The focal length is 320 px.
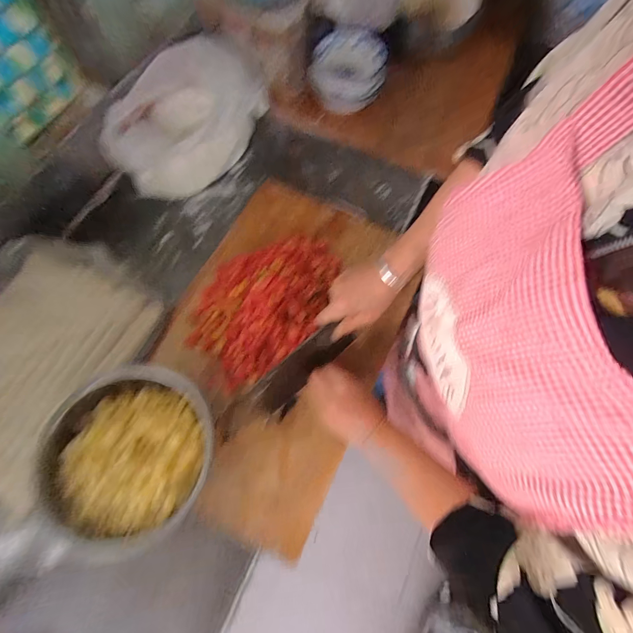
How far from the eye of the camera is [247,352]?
52.4 cm

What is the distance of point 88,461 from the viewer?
430mm

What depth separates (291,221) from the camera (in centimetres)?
64.5

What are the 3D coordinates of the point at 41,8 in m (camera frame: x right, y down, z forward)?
(-0.486, -0.543, 0.568)

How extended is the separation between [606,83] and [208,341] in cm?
52.2

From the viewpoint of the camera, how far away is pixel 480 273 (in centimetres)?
24.6

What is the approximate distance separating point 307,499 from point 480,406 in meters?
0.33

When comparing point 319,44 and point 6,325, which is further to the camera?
point 319,44

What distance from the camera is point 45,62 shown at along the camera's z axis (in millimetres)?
607

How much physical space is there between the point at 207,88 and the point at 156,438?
67.3 cm

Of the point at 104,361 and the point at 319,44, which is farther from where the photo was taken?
the point at 319,44

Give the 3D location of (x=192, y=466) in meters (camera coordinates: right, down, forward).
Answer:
(-0.169, 0.203, 0.437)

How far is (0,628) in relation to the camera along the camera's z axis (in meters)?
0.43

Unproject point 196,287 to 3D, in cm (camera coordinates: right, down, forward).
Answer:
(-21.1, -5.1, 56.7)

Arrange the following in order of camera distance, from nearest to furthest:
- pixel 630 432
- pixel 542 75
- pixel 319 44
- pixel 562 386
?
1. pixel 630 432
2. pixel 562 386
3. pixel 542 75
4. pixel 319 44

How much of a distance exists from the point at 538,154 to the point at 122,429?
0.55 metres

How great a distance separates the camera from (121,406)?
456 millimetres

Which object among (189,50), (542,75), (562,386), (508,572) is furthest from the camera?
(189,50)

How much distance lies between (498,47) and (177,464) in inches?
43.83

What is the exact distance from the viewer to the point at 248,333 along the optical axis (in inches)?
20.68

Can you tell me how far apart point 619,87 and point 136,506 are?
594 mm

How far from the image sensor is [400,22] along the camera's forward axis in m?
0.67

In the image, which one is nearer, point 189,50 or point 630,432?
point 630,432
